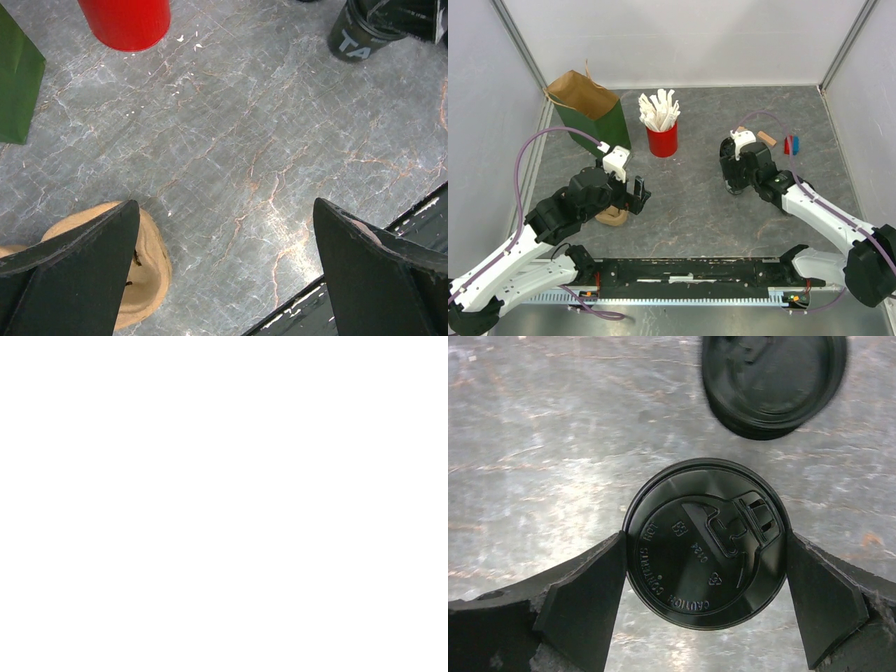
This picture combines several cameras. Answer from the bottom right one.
1. Estimate how far from the lens the takeout coffee cup at pixel (706,546) is.
a: 9 inches
b: 6 inches
b
